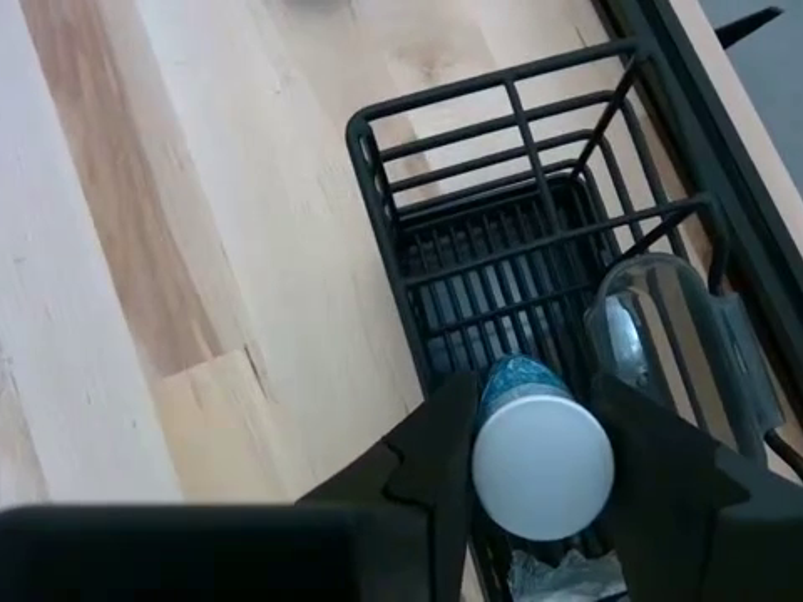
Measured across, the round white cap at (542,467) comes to 2.1 cm.
